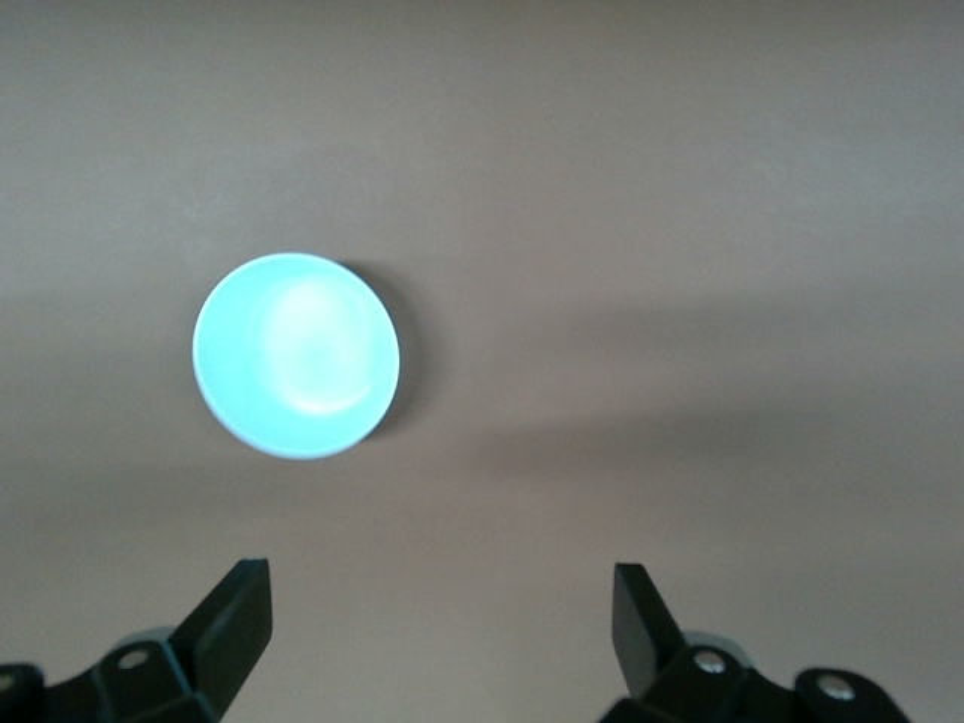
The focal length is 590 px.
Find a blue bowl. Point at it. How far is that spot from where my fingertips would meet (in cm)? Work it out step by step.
Where the fingertips would meet: at (447, 576), depth ≈ 16.4 cm
Blue bowl: at (295, 342), depth ≈ 37.5 cm
Ahead = object depth - fingertip depth = 37.5 - 16.4 = 21.1 cm
Right of the fingertips ≈ -11.1 cm
Down from the fingertips ≈ -7.3 cm
Total distance = √(ahead² + right² + down²) = √(21.1² + (-11.1)² + (-7.3)²) = 24.9 cm
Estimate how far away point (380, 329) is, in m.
0.36
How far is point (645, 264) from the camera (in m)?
0.37
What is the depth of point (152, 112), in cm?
35.6
